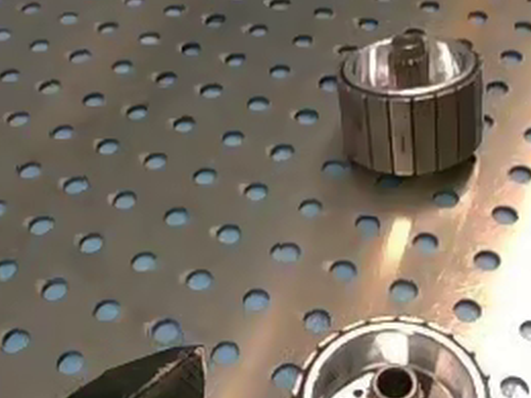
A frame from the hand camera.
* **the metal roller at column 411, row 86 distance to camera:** 19.3cm
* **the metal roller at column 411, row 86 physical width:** 3.3cm
